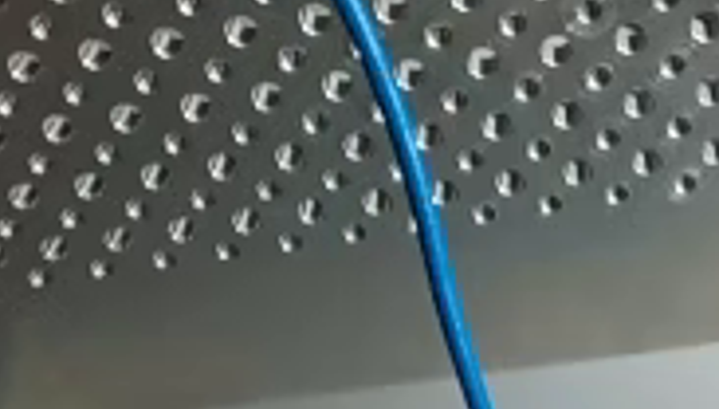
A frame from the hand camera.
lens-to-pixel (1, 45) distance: 13.1 inches
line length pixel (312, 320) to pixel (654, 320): 4.3 inches
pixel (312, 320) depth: 15.2 inches
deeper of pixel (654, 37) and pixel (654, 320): pixel (654, 320)
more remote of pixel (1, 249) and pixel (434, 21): pixel (1, 249)
